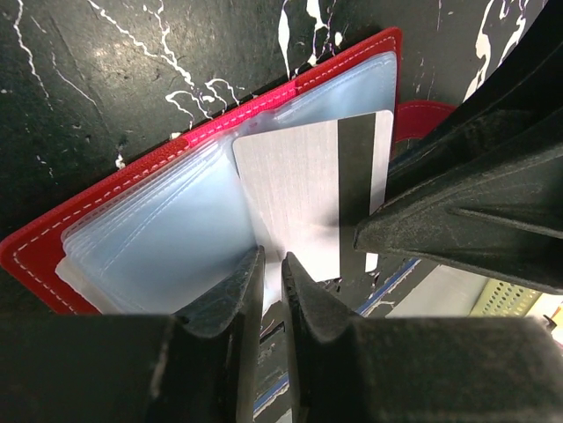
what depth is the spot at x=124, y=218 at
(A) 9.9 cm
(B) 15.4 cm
A
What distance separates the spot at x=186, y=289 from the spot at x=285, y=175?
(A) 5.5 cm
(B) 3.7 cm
A
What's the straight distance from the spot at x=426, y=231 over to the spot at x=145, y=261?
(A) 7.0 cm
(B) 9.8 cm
B
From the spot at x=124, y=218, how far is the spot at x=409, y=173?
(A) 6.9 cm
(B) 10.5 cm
B
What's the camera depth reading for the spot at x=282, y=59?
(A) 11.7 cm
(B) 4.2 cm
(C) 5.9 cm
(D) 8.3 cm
A
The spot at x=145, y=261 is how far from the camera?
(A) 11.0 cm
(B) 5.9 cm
A
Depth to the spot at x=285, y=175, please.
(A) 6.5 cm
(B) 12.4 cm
B
